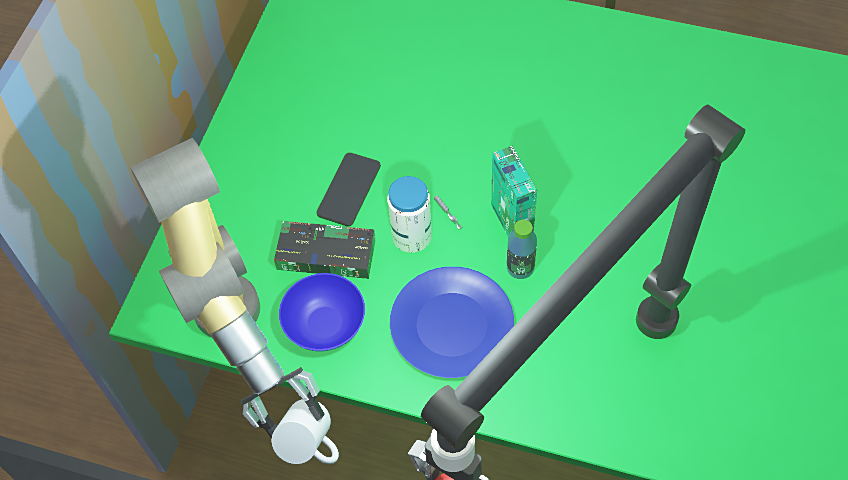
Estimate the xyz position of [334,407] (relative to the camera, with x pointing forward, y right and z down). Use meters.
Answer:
(2.723, -0.212, 0.396)

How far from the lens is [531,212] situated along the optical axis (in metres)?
1.968

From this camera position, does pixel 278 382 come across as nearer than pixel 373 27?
Yes

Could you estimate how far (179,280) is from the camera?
1.672 metres

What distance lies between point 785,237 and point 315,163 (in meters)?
0.863

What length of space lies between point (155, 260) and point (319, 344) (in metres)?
0.351

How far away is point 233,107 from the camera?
223.3 centimetres

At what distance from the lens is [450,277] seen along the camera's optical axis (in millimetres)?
2010

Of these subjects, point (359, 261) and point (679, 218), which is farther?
point (359, 261)

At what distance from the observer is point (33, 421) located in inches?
107.61

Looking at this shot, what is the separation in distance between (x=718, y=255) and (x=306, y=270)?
2.383 ft

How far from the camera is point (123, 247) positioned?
215.5cm

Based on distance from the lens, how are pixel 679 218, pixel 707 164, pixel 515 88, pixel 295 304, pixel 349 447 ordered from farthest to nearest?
pixel 349 447 → pixel 515 88 → pixel 295 304 → pixel 679 218 → pixel 707 164

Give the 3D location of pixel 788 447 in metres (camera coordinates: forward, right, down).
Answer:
(1.845, 0.584, 0.332)

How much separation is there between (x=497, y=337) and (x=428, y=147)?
420 mm

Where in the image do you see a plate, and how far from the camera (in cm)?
(449, 320), 197.8 cm

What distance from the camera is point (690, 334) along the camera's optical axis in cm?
195.2

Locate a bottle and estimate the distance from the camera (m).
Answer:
(521, 250), 1.935 m

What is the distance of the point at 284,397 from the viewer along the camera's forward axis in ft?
8.991
